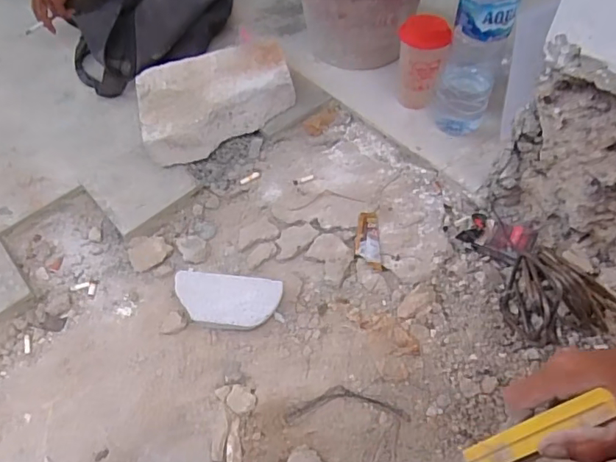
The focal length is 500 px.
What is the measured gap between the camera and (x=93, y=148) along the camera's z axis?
0.885 meters

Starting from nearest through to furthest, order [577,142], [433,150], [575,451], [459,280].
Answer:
[575,451], [577,142], [459,280], [433,150]

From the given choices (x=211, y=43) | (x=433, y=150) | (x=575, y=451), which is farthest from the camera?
(x=211, y=43)

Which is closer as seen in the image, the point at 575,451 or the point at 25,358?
the point at 575,451

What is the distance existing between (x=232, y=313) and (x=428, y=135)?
44.0 centimetres

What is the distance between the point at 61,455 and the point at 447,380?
1.647ft

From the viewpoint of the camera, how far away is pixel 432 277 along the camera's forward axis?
0.711 metres

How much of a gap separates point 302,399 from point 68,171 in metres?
0.555

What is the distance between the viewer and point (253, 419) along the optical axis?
65.1 cm

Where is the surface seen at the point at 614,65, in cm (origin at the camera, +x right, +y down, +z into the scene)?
(32.6, -17.7, 53.6)

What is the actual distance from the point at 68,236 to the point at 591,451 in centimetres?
77.7

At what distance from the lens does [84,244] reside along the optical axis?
819mm

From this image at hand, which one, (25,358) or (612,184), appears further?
(25,358)

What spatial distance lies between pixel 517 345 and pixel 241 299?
1.212 feet

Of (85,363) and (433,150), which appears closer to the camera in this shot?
(85,363)

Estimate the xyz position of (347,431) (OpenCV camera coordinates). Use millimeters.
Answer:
(49, 250, 627)

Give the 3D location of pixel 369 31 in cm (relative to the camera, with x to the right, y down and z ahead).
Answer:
(11.0, -35.8, 90.2)

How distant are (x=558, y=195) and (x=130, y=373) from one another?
0.638m

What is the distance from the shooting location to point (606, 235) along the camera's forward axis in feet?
2.194

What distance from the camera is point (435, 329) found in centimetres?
67.2

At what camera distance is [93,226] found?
844 millimetres

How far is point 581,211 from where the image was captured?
673mm

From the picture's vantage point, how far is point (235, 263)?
77.3 centimetres
